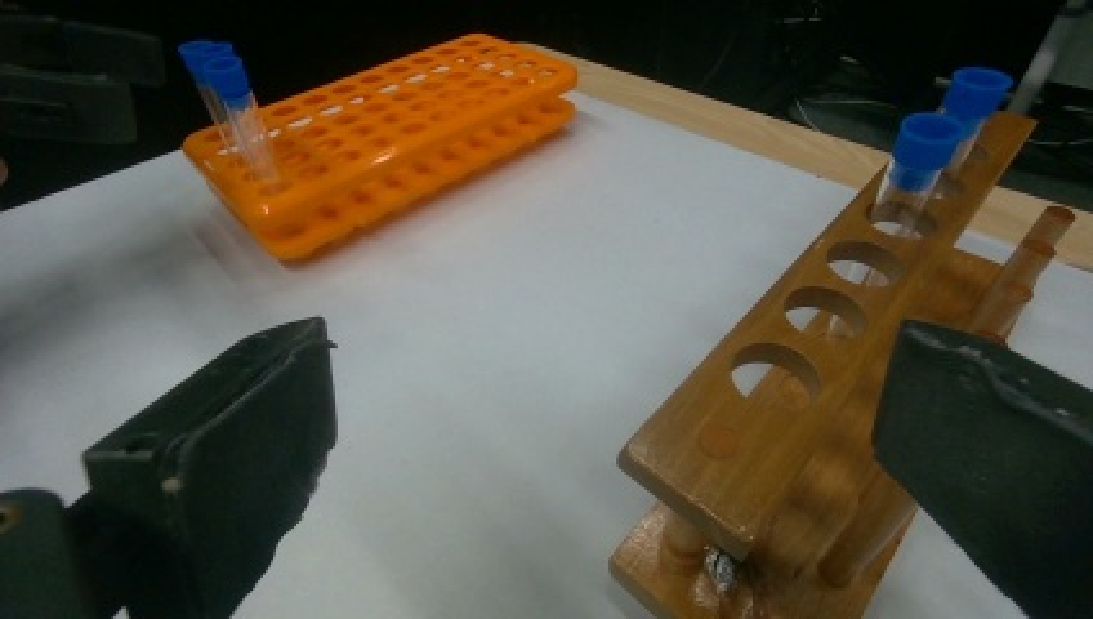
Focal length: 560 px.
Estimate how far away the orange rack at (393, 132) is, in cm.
35.9
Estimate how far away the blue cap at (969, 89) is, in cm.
17.1
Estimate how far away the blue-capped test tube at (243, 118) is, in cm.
25.8
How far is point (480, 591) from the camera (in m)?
0.194
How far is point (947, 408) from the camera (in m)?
0.073
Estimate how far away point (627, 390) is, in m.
0.252
